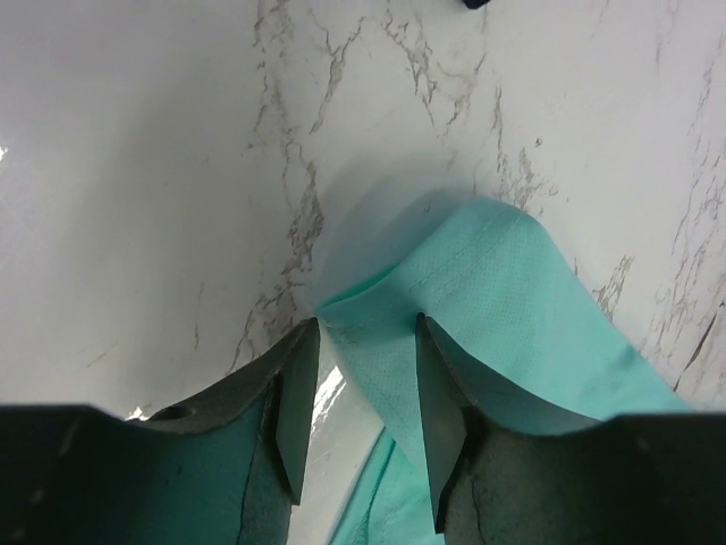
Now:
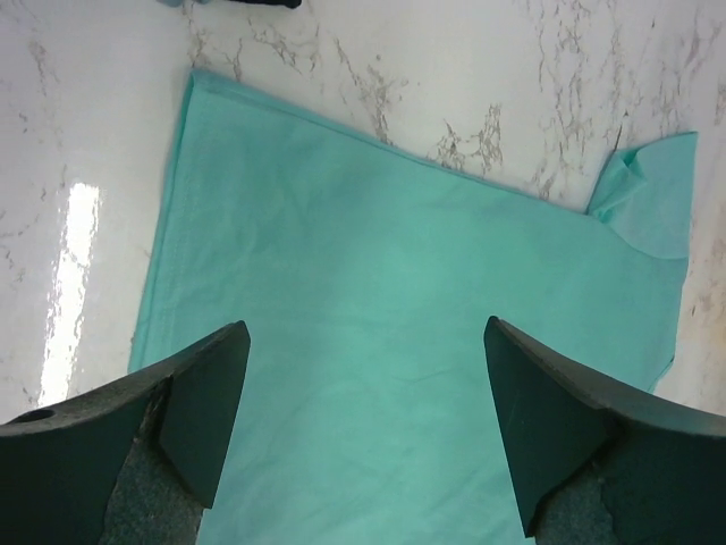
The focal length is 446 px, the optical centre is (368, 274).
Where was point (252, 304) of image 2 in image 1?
hidden
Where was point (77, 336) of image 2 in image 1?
out of view
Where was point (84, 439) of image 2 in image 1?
on the gripper
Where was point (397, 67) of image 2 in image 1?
[553, 166]
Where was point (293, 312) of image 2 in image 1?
hidden
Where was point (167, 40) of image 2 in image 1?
out of view
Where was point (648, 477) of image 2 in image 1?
on the gripper
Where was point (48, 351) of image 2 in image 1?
out of view
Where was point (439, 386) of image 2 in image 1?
out of view
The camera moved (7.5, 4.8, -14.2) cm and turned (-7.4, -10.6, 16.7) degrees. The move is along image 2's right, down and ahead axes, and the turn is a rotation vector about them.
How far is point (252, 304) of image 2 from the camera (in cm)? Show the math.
Match in image 1: hidden, so can't triangulate
Depth ≈ 30.7 cm
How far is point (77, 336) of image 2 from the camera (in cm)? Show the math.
Match in image 1: out of view, so can't triangulate
Depth ≈ 26.5 cm
